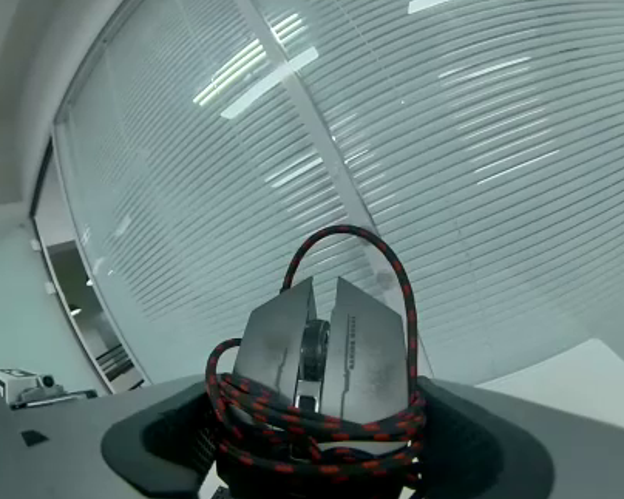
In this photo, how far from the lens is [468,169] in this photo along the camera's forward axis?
42.4cm

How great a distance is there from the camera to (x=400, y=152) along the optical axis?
0.46 m

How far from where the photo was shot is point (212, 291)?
0.68m

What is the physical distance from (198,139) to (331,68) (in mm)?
400

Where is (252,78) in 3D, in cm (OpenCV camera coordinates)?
(-15.1, -43.9, 51.5)

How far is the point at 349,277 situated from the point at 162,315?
0.72 m

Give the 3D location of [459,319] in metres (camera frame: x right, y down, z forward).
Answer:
(0.349, 0.162, 0.482)

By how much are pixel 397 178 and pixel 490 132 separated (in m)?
0.23

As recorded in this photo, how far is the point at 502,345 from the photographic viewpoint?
1.511 ft

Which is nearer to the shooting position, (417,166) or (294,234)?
(417,166)

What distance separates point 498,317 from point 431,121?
474mm

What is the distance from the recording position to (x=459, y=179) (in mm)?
433

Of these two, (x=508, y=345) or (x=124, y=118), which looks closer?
(x=508, y=345)

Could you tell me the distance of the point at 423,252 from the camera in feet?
1.57

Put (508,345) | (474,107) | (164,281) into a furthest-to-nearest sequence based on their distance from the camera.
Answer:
(164,281), (508,345), (474,107)

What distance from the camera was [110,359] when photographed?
10.280ft

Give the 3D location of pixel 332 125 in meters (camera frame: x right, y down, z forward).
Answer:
(0.045, -0.272, 0.479)

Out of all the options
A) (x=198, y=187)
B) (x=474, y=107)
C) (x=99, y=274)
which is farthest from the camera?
(x=99, y=274)

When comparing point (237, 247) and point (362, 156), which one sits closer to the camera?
point (362, 156)

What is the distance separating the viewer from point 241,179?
57.6 cm

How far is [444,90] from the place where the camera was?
0.40 meters

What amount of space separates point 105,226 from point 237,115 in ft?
2.52

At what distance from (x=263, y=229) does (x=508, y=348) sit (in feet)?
2.31
